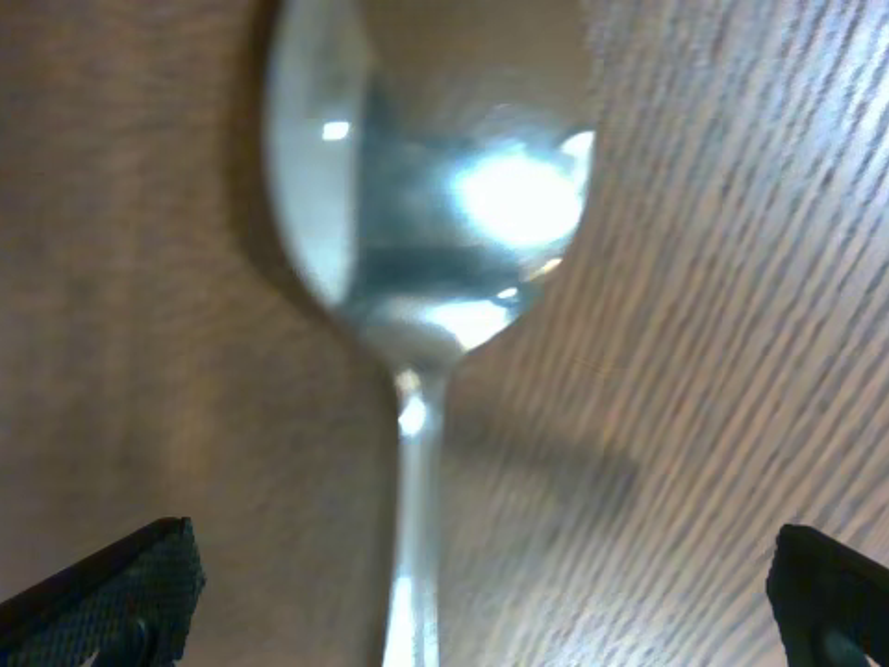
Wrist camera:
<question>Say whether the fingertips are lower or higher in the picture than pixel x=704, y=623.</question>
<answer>higher</answer>
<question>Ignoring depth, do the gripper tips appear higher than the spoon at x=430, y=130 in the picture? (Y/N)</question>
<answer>N</answer>
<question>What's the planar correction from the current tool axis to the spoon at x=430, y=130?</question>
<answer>0.3 in to the left; 2.4 in up</answer>
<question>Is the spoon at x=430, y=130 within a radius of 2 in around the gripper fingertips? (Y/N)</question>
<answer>N</answer>
